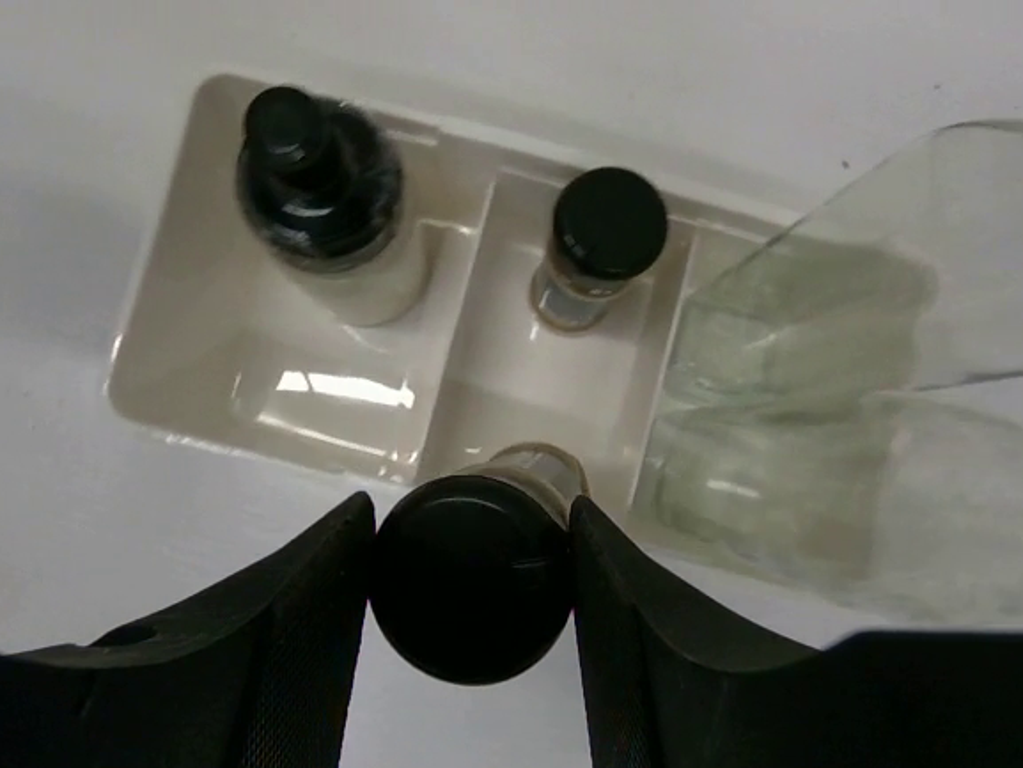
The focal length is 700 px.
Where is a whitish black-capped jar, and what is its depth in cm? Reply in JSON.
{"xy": [328, 195], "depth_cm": 22.8}
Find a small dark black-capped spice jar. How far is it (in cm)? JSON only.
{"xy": [470, 586], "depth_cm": 13.0}
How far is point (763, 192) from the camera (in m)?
0.357
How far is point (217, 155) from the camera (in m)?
0.277
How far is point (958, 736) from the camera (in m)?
0.031
